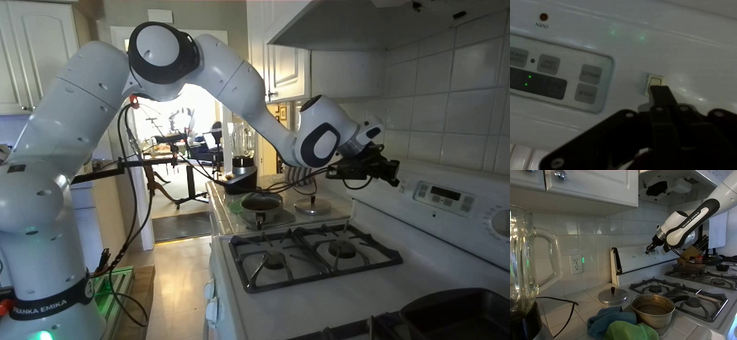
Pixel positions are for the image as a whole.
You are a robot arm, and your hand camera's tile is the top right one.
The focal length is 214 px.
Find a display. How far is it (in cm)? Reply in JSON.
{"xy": [527, 81], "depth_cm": 19.6}
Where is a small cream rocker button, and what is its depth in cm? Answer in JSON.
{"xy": [655, 80], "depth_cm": 19.8}
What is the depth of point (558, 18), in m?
0.198
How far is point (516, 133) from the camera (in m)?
0.193
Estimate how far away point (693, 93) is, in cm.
19.8
